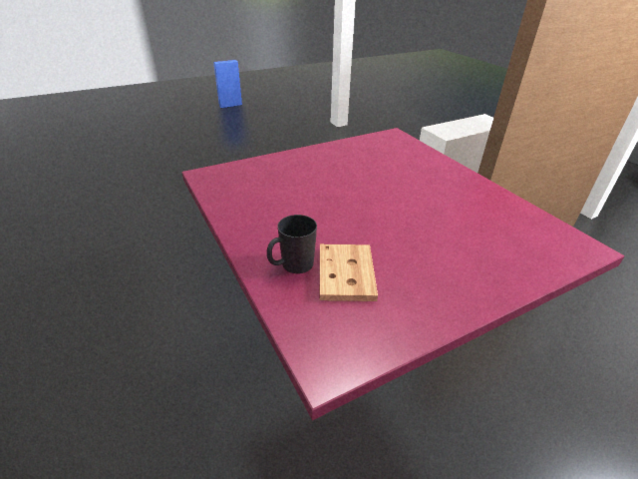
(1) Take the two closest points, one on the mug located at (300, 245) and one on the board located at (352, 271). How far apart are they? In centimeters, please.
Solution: 1.2
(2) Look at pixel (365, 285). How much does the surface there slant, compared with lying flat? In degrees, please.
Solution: 0
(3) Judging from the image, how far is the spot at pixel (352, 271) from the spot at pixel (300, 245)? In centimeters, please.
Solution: 11.4
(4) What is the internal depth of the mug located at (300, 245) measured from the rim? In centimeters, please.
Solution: 8.7
